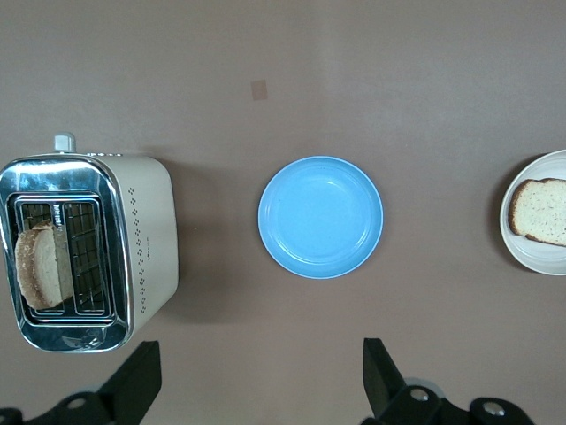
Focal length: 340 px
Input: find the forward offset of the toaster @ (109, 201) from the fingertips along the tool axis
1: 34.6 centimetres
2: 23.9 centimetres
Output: 2
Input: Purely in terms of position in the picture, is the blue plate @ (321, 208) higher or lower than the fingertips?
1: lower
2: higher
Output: 2
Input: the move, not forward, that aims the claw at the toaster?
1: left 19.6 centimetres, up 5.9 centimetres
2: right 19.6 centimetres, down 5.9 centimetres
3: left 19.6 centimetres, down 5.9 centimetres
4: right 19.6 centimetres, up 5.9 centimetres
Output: 1
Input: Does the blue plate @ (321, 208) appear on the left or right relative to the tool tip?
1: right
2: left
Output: 1
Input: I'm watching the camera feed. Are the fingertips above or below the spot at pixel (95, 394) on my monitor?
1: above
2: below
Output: 1
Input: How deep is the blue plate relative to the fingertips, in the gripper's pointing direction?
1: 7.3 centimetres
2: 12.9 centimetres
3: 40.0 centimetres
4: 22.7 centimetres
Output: 3
